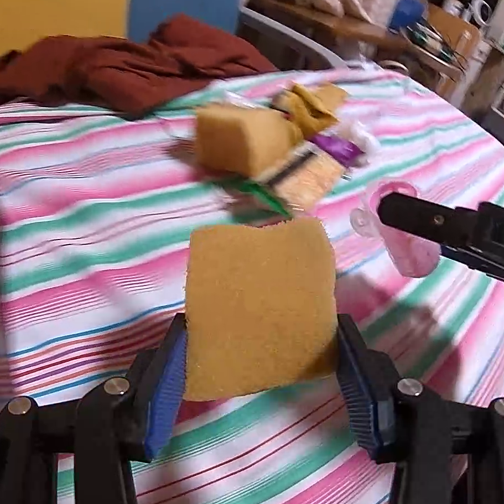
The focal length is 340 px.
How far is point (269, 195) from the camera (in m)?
0.258
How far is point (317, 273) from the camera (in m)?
0.119
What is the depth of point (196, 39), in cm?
59.3
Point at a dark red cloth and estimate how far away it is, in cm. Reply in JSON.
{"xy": [120, 74], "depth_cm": 32.6}
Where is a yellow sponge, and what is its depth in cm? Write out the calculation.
Pixel: (261, 312)
Opposite edges: (185, 311), (335, 306)
Span in pixels = √((335 − 185)² + (311 − 306)²) = 150 px
Real span ≈ 5.0 cm
Depth = focal length × real span ÷ span in pixels = 340 × 5.0 ÷ 150 = 11.3 cm
